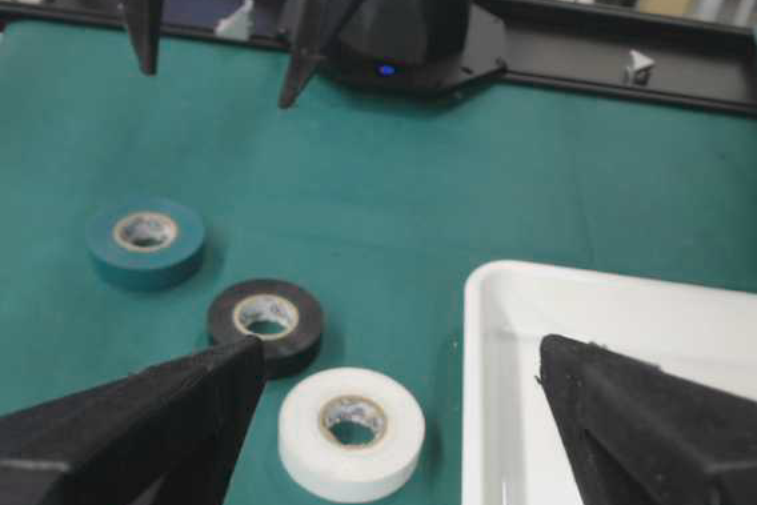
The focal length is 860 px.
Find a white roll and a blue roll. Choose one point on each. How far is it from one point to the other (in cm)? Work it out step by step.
White roll: at (339, 472), depth ≈ 42.8 cm
Blue roll: at (147, 241), depth ≈ 54.5 cm
Gap across the image ≈ 18.3 cm
Depth gap = 54.5 − 42.8 = 11.7 cm
Distance = √(gap across the image² + depth gap²) = √(18.3² + 11.7²) = 21.7 cm
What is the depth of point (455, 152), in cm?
69.0
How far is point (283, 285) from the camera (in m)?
0.513
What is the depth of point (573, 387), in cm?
13.9
